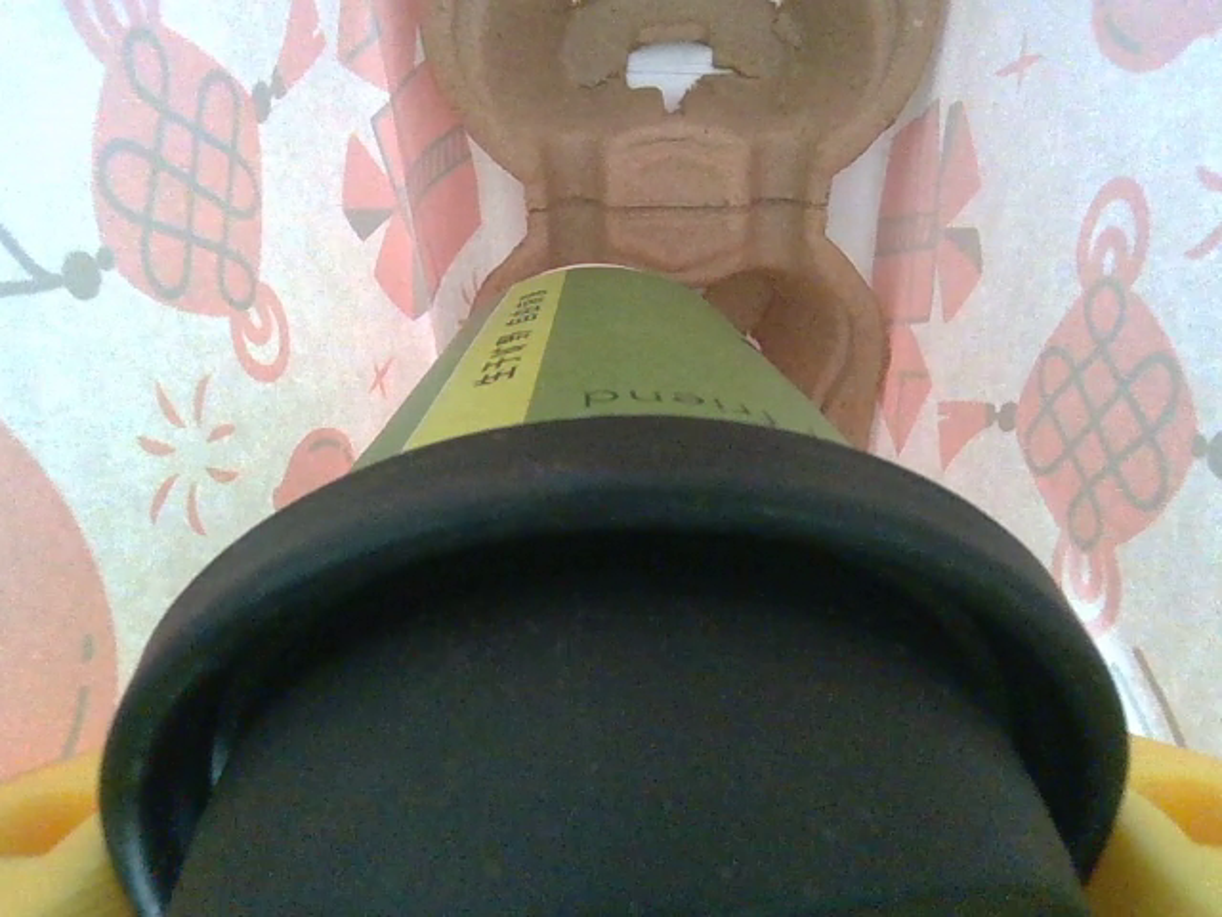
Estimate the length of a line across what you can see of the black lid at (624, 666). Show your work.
Physical span ≈ 7.5 cm
Endpoints: (140, 666), (1104, 666)
Apparent span = 1104 - 140 = 964 px
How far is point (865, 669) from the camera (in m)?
0.05
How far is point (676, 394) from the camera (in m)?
0.07
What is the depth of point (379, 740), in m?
0.05
